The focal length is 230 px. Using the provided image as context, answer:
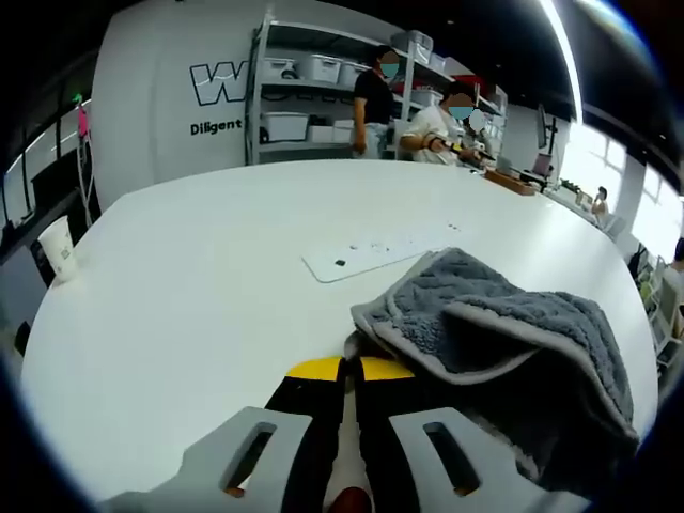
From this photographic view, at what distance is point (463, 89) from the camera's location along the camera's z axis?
1.032 metres

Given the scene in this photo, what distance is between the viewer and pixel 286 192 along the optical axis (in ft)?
1.405

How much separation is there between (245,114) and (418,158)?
1.713 metres

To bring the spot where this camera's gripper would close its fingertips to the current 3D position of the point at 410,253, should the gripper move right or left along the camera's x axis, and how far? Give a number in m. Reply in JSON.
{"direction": "right", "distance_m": 0.082}

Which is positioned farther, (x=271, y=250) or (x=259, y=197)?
(x=259, y=197)

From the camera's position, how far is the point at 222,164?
1900mm

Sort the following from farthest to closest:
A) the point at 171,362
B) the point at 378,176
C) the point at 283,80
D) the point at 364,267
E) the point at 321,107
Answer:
the point at 321,107 > the point at 283,80 > the point at 378,176 > the point at 364,267 > the point at 171,362

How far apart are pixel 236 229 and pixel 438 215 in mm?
352

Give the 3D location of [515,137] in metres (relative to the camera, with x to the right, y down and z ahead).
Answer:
(4.061, -2.870, 3.713)

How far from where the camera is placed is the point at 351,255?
258 mm

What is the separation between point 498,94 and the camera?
297.4 cm

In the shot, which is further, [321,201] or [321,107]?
[321,107]

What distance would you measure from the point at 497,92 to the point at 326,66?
412.8 centimetres

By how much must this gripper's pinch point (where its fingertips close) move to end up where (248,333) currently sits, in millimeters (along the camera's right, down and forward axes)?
(-72, 8, 30)

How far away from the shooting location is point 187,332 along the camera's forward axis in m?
0.142

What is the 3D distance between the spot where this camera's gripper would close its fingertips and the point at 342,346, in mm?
34

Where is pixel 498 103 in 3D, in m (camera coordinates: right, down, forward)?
(3.139, -3.173, 3.043)

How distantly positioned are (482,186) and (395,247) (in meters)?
0.775

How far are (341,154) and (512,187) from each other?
1.965m

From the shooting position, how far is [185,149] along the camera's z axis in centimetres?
157.8

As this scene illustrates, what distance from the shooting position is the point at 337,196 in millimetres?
432

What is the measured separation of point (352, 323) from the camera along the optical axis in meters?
0.175

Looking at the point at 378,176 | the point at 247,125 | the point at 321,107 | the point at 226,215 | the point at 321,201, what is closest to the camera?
the point at 226,215

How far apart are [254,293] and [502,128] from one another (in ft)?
17.484

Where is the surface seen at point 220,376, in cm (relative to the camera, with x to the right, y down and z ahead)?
(-8.5, 8.0, 11.9)

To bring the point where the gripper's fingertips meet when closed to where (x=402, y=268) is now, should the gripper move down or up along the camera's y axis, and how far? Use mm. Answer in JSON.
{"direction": "up", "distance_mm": 37}

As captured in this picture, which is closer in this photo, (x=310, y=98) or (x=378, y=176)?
(x=378, y=176)
